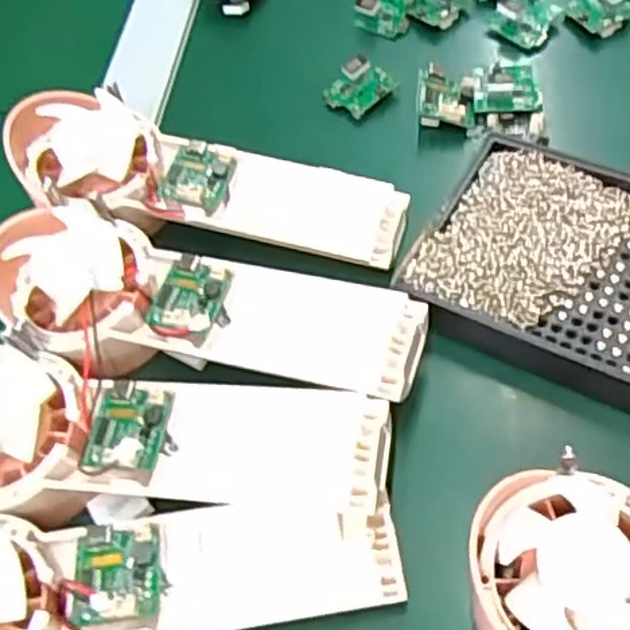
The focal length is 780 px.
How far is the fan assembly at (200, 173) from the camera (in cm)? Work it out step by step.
Edge pixels: (1, 133), (407, 211)
Actual span ≈ 18.6 cm
Span in pixels = √((407 - 1)² + (211 - 133)²) = 413 px
Distance = focal length · actual span / span in pixels = 780 · 18.6 / 413 = 35.1 cm
